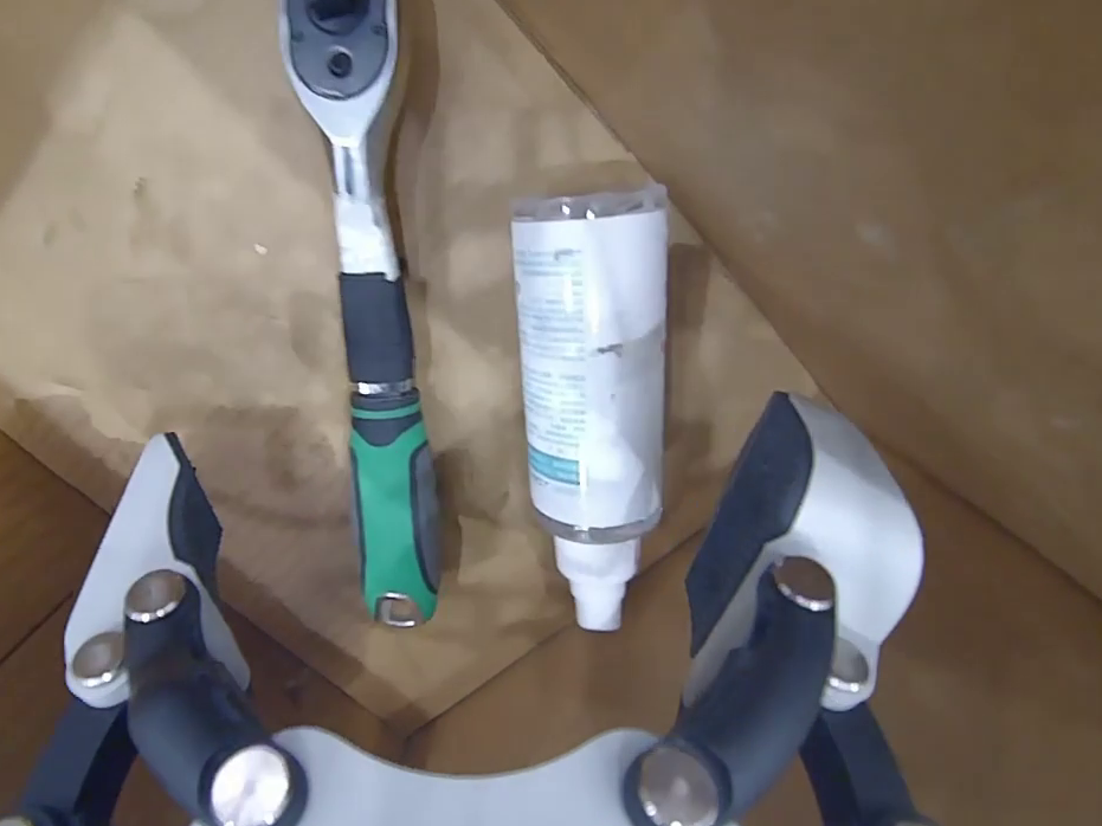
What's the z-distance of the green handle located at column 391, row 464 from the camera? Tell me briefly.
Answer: The green handle located at column 391, row 464 sits 192 mm from the camera.
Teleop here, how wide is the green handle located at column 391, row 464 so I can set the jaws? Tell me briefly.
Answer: Measured across, the green handle located at column 391, row 464 comes to 28 mm.
